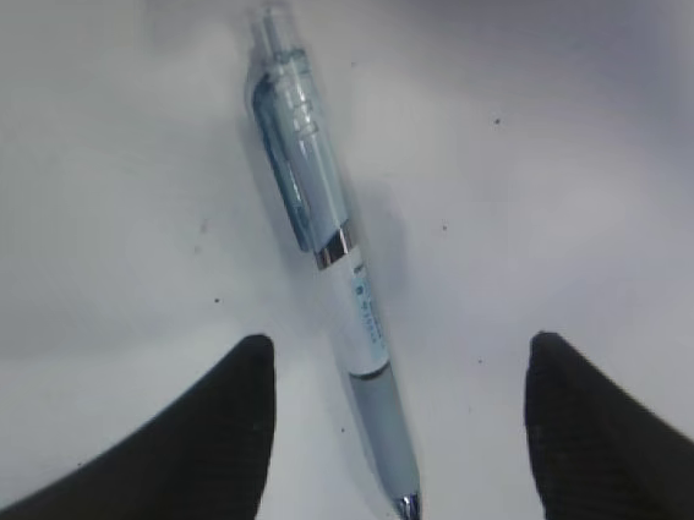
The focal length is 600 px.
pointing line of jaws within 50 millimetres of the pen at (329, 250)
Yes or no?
yes
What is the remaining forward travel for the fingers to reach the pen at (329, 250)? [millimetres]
approx. 33 millimetres
